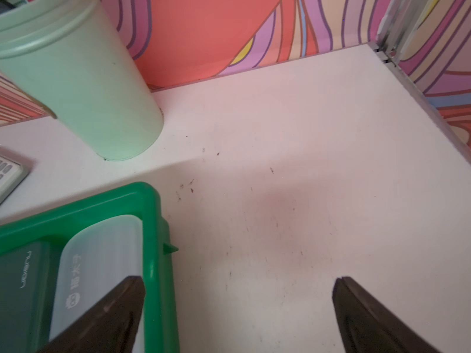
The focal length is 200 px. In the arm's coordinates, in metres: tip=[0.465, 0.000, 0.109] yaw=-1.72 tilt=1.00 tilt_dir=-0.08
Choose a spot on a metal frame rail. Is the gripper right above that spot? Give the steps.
Metal frame rail: pixel (453, 136)
Going straight down, the gripper lands at: (257, 296)
Gap right in the image ≈ 0.251 m
Gap up in the image ≈ 0.163 m
Image right, in the arm's axes = (cos(yaw), sin(yaw)) = (cos(-1.72), sin(-1.72)) = (-0.149, -0.989)
Image up, in the arm's axes = (-sin(yaw), cos(yaw)) = (0.989, -0.149)
Move = gap right · image right + gap up · image up = 0.251 · (-0.149, -0.989) + 0.163 · (0.989, -0.149) = (0.124, -0.273) m
New position = tip + move = (0.465, 0.000) + (0.124, -0.273) = (0.589, -0.273) m
Length of the move = √(0.124² + (-0.273)²) = 0.300 m
Lined up (within 0.02 m)? 0.300 ≥ 0.02, so no
